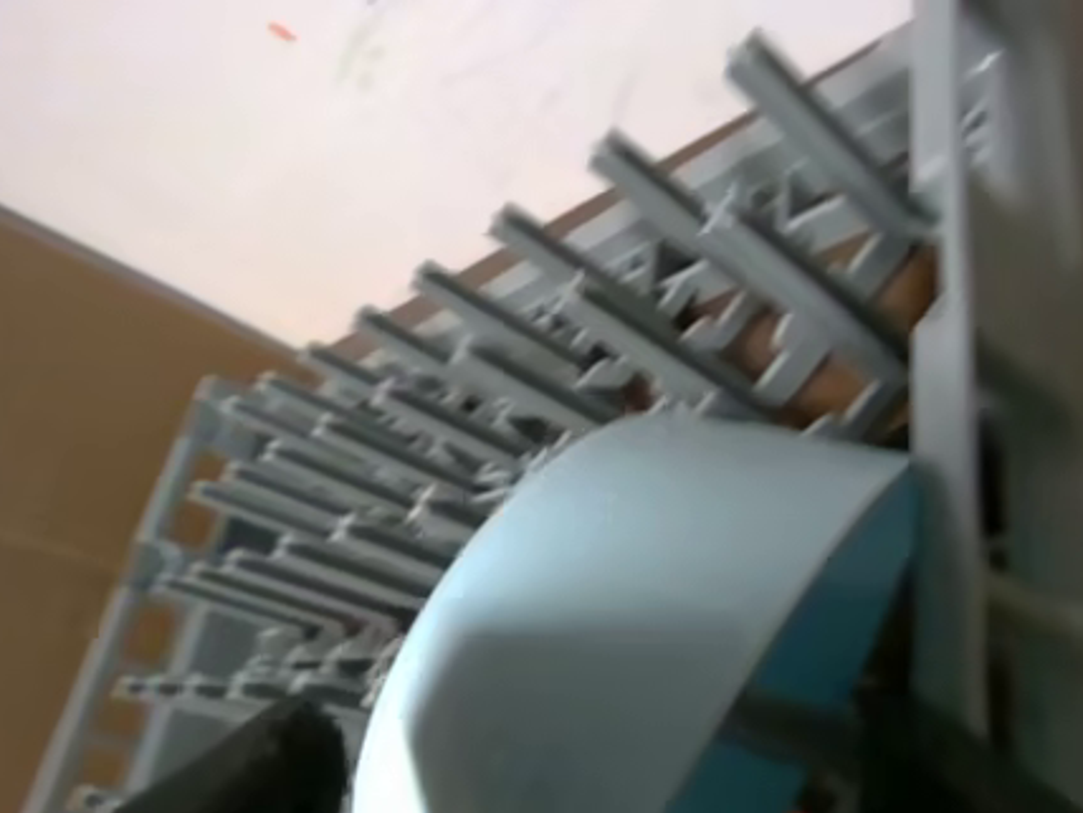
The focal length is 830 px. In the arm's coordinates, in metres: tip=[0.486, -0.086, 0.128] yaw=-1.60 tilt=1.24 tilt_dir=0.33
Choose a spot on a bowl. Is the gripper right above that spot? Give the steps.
Bowl: pixel (636, 626)
Spot straight below the gripper: (583, 738)
Gap right in the image ≈ 0.011 m
Gap up in the image ≈ 0.010 m
Image right, in the arm's axes = (cos(yaw), sin(yaw)) = (cos(-1.60), sin(-1.60)) = (-0.029, -1.000)
Image up, in the arm's axes = (-sin(yaw), cos(yaw)) = (1.000, -0.029)
Move = gap right × image right + gap up × image up = 0.011 × (-0.029, -1.000) + 0.010 × (1.000, -0.029) = (0.010, -0.011) m
New position = tip + move = (0.486, -0.086) + (0.010, -0.011) = (0.496, -0.097) m
Length of the move = √(0.010² + (-0.011)²) = 0.015 m
Lined up (within 0.02 m)? 0.015 < 0.02, so yes
